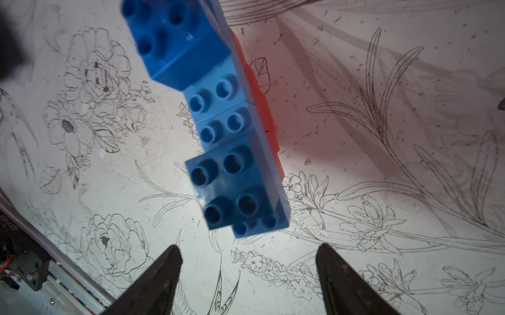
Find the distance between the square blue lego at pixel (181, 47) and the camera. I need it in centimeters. Roughly 6.6cm from the viewpoint.
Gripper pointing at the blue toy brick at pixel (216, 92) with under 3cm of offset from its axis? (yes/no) no
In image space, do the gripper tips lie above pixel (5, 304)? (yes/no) Yes.
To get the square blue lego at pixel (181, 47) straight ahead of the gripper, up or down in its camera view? Needs to go up.
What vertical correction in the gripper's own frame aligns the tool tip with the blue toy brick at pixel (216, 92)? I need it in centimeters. It's 7.5cm up in the gripper's frame.
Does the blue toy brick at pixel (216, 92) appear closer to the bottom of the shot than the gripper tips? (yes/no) No.
